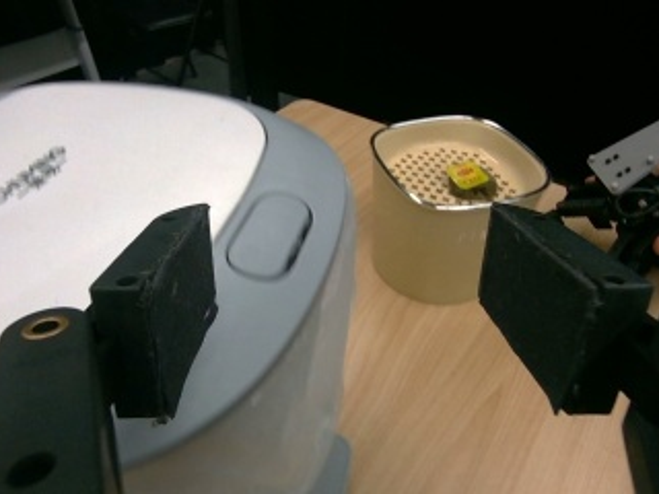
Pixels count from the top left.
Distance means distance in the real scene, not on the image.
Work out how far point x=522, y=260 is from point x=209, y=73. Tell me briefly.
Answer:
Estimated: 257.4 cm.
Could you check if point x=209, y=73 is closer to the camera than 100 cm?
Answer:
no
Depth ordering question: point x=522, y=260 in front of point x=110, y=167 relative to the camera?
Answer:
yes
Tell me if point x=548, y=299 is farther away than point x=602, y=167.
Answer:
no
